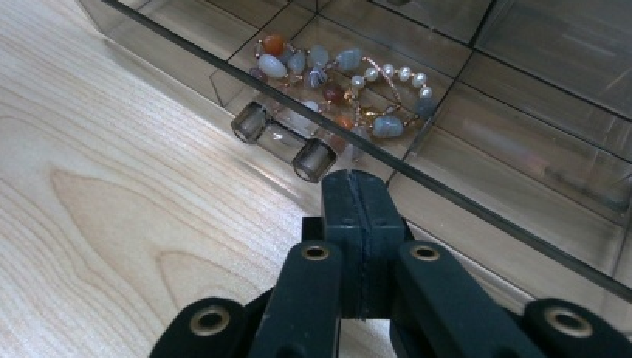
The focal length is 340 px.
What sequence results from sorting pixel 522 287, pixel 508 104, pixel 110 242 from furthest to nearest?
pixel 508 104
pixel 110 242
pixel 522 287

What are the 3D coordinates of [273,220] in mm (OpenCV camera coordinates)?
(-15, 14, 117)

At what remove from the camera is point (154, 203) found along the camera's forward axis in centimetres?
12.1

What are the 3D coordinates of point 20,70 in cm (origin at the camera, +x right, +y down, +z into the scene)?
(-13.1, -4.8, 14.9)

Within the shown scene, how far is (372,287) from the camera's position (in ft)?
0.241

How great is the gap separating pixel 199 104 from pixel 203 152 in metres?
0.023

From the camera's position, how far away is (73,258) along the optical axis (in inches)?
4.44

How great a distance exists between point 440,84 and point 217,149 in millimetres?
95

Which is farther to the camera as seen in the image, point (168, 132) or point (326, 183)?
point (168, 132)

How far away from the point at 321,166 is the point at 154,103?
86 millimetres

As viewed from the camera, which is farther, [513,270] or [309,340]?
[513,270]

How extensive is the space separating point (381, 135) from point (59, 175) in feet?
0.402

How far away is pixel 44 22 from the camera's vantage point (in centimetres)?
16.2

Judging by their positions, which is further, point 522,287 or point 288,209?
point 288,209

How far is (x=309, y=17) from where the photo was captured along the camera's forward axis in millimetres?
159

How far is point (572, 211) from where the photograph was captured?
0.381 feet

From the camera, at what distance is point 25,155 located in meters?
0.130

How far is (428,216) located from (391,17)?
0.346 ft

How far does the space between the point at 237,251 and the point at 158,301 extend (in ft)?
0.093

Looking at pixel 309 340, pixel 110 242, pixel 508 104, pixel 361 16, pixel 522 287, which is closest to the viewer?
pixel 309 340

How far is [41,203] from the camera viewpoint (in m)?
0.122

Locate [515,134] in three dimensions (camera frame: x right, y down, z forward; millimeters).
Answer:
(78, -18, 130)

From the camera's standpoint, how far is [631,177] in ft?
0.394
